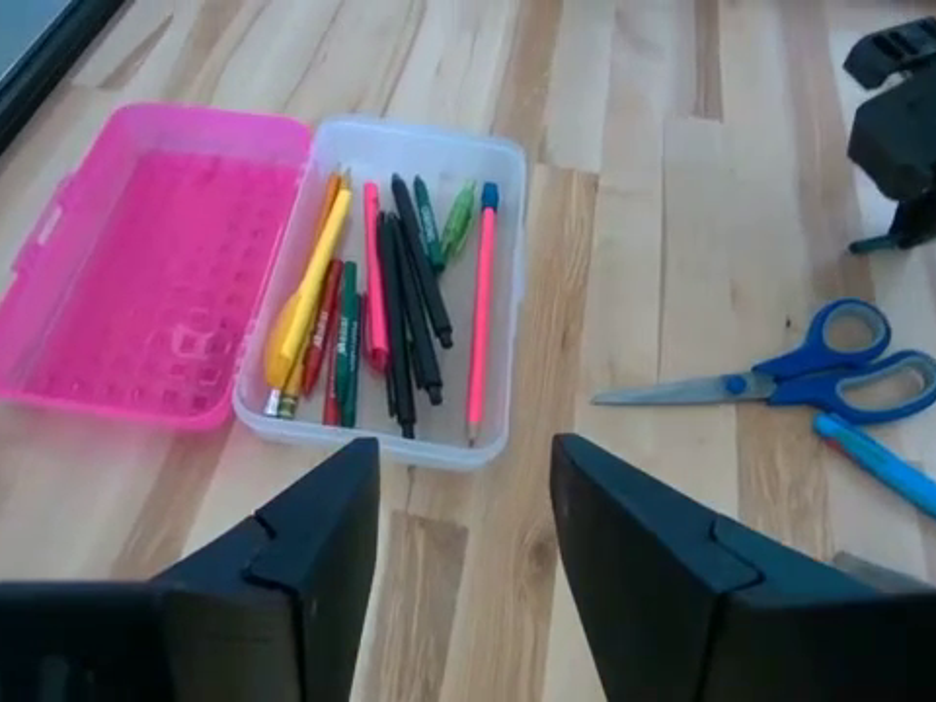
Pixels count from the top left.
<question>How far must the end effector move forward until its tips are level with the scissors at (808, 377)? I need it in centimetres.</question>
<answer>Something like 22.8 centimetres.</answer>
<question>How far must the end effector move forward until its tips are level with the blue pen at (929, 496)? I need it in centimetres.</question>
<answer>Something like 17.4 centimetres.</answer>
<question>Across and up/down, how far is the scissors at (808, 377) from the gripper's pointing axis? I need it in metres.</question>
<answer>It's 0.209 metres right and 0.074 metres down in the gripper's frame.</answer>
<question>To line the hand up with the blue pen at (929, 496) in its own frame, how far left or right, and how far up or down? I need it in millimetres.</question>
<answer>The alignment correction needed for the blue pen at (929, 496) in the tool frame is 247 millimetres right and 116 millimetres down.</answer>
